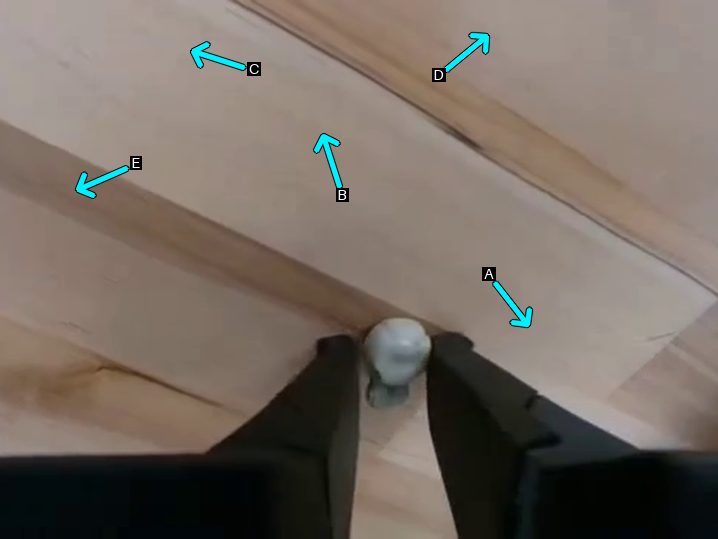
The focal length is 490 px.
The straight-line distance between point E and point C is 1 inch.
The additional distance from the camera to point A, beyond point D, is 1 inch.
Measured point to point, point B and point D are 1 inch apart.
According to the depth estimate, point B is 3 inches from the camera.
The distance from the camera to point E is 3 inches.
